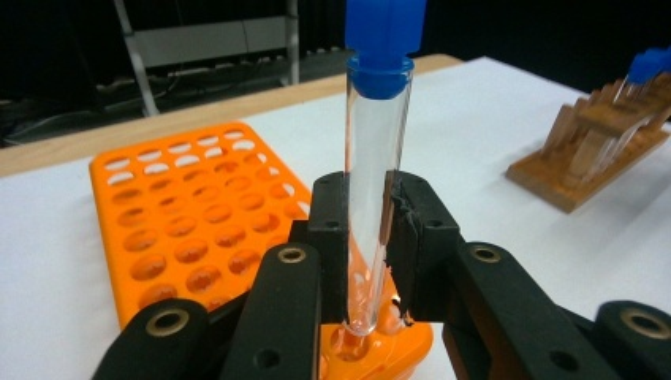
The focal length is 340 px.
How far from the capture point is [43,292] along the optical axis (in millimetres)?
220

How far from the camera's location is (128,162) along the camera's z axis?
0.835 feet

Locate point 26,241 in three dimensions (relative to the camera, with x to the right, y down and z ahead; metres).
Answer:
(-0.228, 0.037, 0.251)

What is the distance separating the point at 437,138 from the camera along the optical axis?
0.402 m

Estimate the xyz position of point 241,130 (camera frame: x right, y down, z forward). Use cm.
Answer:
(-8.2, -5.2, 29.9)

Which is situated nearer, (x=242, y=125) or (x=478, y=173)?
(x=242, y=125)

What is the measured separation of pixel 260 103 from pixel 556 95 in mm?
448

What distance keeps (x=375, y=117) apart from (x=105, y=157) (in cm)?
26.2

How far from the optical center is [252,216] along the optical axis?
8.52 inches

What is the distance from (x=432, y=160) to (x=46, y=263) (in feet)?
1.117

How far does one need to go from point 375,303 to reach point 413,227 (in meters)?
0.033

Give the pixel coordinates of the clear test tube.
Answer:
[367, 197]

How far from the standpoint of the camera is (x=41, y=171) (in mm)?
313

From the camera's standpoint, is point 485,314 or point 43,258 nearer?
point 485,314

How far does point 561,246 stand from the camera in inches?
10.94

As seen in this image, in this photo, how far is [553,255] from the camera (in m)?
0.269

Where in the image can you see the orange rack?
[197, 230]

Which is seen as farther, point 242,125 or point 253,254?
point 242,125

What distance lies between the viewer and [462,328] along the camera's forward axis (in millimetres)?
74
